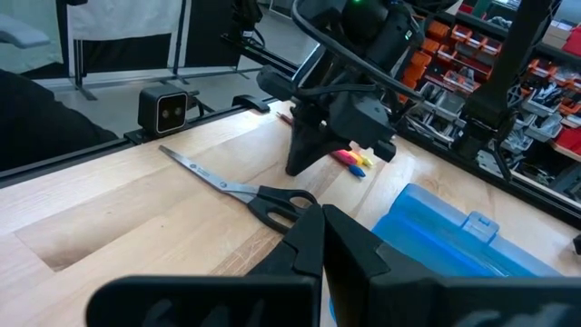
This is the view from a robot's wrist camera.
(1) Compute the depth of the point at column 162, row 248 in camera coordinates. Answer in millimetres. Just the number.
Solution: 219
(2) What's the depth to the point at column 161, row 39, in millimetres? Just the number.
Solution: 2042
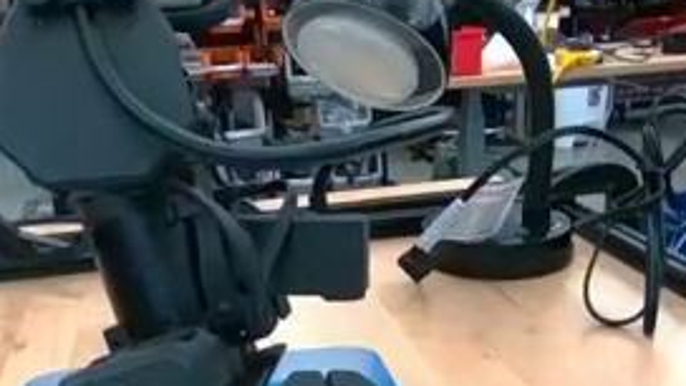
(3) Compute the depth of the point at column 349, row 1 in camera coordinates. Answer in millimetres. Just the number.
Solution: 574
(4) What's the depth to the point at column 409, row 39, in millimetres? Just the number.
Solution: 578
